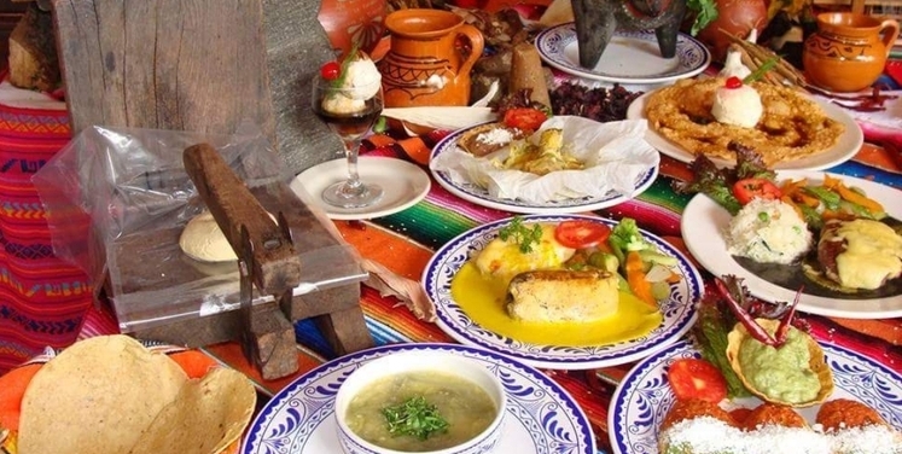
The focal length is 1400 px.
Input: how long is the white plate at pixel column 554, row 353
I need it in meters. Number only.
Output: 0.25
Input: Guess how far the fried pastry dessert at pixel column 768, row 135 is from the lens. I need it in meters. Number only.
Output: 1.75
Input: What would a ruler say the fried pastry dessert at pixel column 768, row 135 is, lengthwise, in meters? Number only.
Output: 0.25
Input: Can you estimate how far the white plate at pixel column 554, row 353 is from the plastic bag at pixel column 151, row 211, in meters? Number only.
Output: 0.45
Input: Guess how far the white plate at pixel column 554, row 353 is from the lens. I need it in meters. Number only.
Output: 1.27
